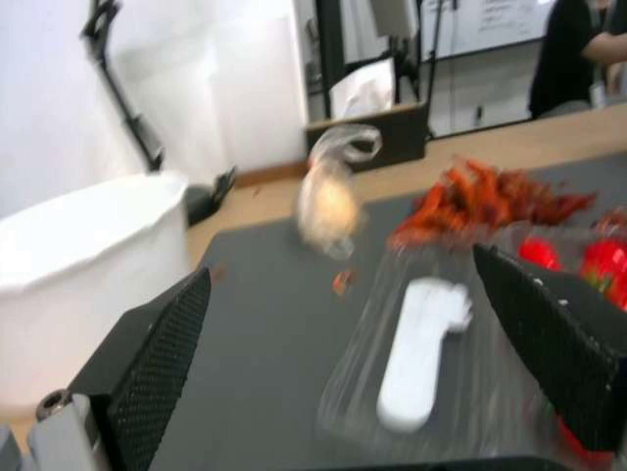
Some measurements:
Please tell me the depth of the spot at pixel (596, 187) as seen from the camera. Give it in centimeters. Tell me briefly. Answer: Roughly 40.3 cm from the viewpoint.
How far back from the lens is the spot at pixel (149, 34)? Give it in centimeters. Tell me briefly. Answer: 62.2 cm, roughly.
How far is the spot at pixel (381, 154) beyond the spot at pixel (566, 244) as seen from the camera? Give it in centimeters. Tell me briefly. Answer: The gap is 33.8 cm.
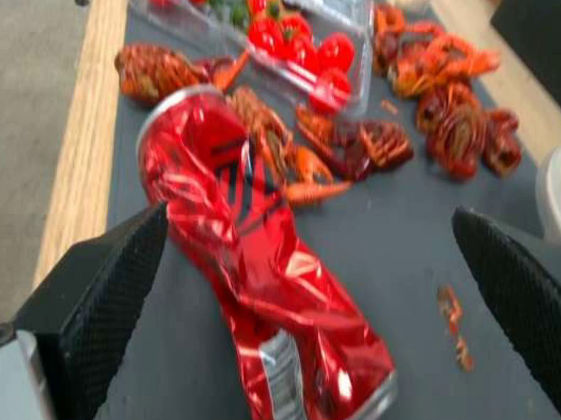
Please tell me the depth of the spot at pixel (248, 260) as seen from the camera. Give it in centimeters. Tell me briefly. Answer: Roughly 14.1 cm from the viewpoint.
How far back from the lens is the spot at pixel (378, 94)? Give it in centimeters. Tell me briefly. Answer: 29.8 cm, roughly.
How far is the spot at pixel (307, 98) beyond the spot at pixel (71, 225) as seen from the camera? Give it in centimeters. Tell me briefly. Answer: The gap is 7.7 cm.
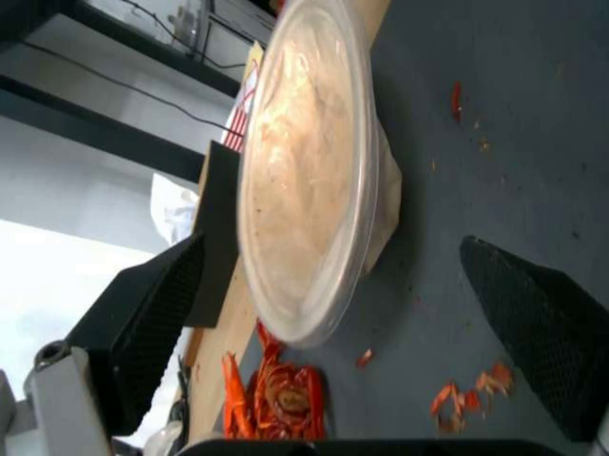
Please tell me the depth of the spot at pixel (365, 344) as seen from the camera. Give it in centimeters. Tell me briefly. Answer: Roughly 20.7 cm from the viewpoint.
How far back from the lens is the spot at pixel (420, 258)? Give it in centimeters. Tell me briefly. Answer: 17.8 cm, roughly.
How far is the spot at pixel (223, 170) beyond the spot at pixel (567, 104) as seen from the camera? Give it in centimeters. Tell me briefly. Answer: The gap is 35.0 cm.
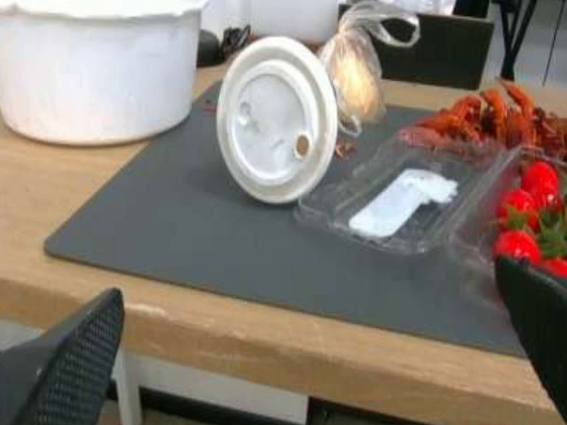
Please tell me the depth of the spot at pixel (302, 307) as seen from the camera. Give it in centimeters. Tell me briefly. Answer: Roughly 25.0 cm from the viewpoint.
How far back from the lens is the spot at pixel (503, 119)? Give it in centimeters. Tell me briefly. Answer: 45.8 cm, roughly.
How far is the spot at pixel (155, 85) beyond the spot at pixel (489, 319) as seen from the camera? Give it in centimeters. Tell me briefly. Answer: The gap is 16.1 cm.
